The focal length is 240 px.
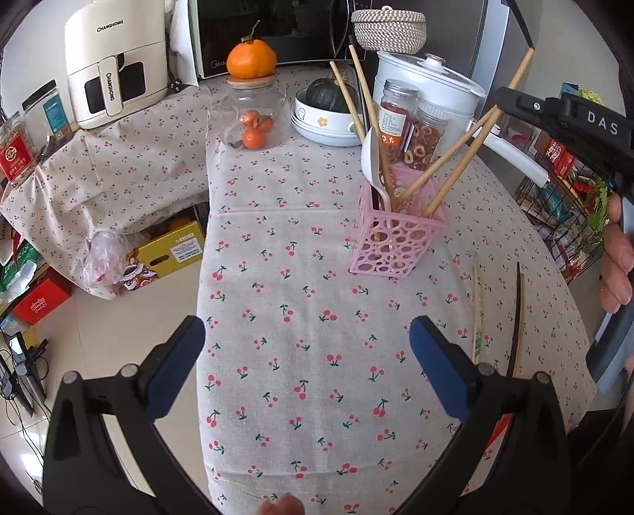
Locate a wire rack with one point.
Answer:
(563, 206)

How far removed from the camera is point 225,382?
7.36 inches

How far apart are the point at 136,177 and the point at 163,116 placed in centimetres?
14.2

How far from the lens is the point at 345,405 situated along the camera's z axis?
0.594 feet

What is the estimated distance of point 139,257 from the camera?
490 millimetres

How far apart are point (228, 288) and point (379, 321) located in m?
0.160

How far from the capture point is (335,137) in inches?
15.03

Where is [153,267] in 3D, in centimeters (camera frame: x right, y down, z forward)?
(-39.3, 4.8, 53.8)

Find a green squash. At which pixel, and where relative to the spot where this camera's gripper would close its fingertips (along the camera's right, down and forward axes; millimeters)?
(325, 107), offset (33, -279, 239)

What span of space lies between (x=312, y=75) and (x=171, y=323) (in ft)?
2.384

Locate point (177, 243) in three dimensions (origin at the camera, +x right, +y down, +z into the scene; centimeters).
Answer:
(-31.3, -1.5, 53.6)

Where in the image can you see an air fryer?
[115,67]

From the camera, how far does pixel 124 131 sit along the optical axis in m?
0.344

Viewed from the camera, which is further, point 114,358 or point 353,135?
point 114,358

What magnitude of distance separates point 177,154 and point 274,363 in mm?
475

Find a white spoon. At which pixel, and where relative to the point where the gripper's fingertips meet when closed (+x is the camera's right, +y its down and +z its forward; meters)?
(373, 163), offset (0.057, -0.109, 0.064)

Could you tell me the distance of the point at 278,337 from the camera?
0.219 metres

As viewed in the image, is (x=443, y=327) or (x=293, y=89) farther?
(x=293, y=89)

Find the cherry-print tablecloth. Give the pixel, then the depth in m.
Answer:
(301,317), 0.233 m

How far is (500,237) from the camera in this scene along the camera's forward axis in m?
0.314

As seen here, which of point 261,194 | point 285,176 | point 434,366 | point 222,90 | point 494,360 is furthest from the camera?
point 222,90

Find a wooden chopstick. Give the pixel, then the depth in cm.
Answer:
[476,313], 23.1 cm

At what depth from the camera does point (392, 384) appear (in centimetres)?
19.2
